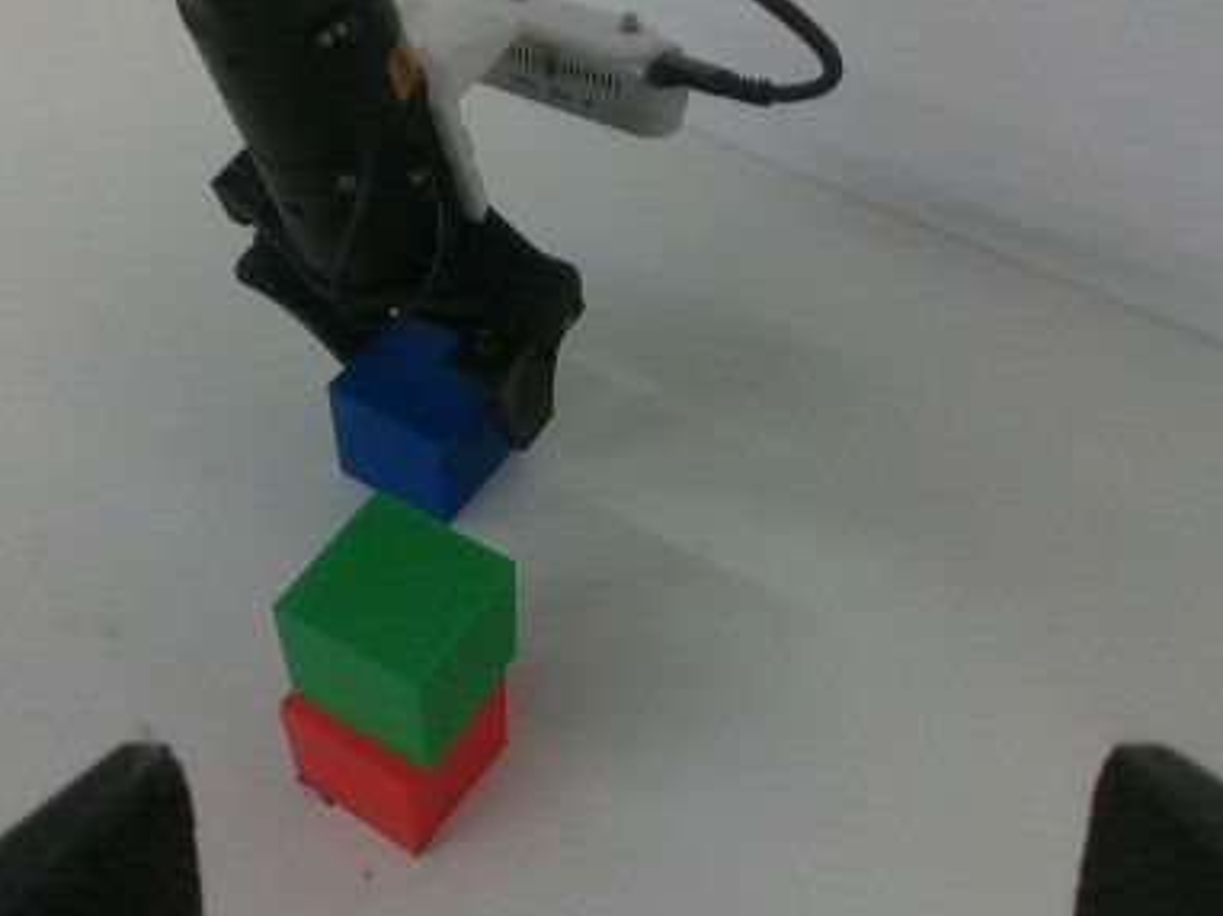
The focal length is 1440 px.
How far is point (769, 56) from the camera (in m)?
0.633
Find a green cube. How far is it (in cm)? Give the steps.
Position in the image: (401, 603)
Edge pixels: (339, 722), (453, 532)
Span in the image = sqrt((453 - 339)^2 + (722 - 532)^2) = 222 px
Actual span: about 6.6 cm
Distance = focal length * actual span / span in the image = 1440 * 6.6 / 222 = 42.8 cm
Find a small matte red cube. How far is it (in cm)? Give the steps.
Position in the image: (401, 795)
Edge pixels: (299, 776), (488, 765)
Span in the image = sqrt((488 - 299)^2 + (776 - 765)^2) = 189 px
Actual span: about 6.0 cm
Distance = focal length * actual span / span in the image = 1440 * 6.0 / 189 = 45.7 cm
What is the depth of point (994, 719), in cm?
50.4
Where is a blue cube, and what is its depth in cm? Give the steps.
Position in the image: (421, 443)
Edge pixels: (354, 359), (481, 486)
Span in the image = sqrt((481 - 354)^2 + (486 - 359)^2) = 180 px
Actual span: about 6.7 cm
Distance = focal length * actual span / span in the image = 1440 * 6.7 / 180 = 53.6 cm
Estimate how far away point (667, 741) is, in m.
0.492
